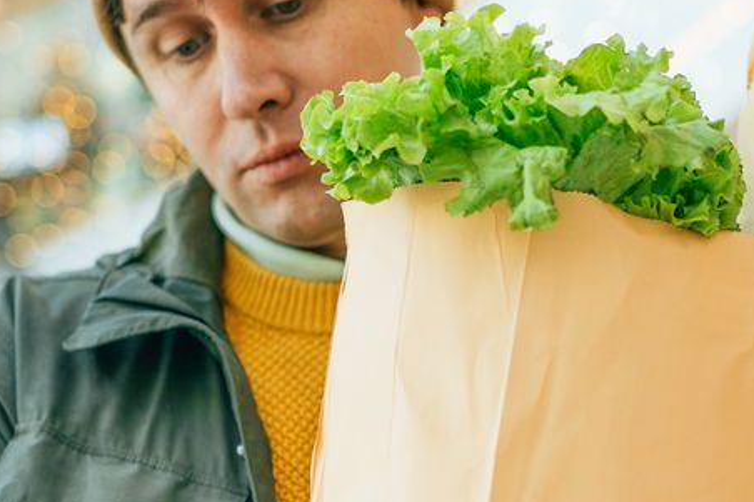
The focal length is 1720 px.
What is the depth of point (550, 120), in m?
1.042
